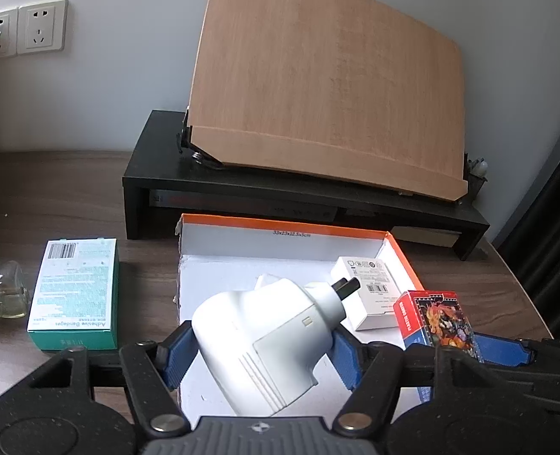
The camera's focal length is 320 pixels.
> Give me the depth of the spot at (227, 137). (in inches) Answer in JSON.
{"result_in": 11.9}
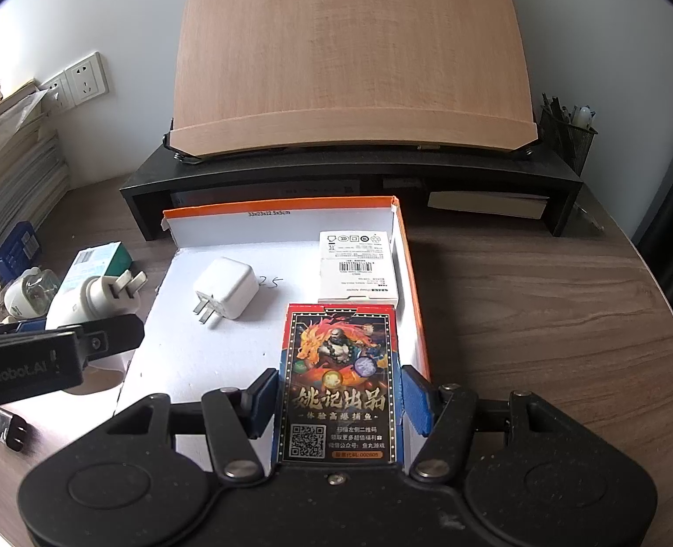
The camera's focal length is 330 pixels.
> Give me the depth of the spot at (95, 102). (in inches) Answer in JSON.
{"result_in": 15.7}
